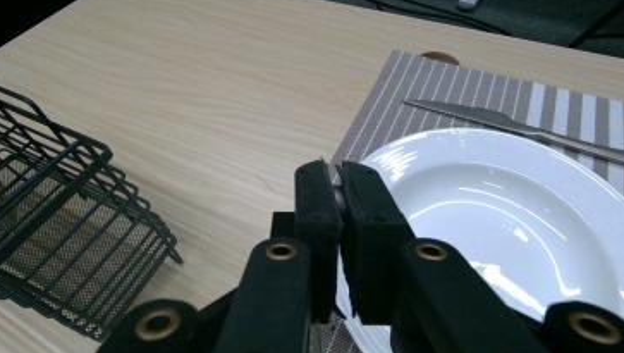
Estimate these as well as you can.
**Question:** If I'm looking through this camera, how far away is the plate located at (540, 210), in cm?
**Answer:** I'd say 28.4 cm.

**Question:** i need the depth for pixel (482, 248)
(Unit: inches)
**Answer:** About 11.0 in from the camera.

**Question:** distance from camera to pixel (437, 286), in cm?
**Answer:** 6.2 cm.

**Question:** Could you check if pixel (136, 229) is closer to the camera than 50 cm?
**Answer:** yes

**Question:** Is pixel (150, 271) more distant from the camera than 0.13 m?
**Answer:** yes

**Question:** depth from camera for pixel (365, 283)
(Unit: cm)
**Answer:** I'd estimate 8.0 cm.

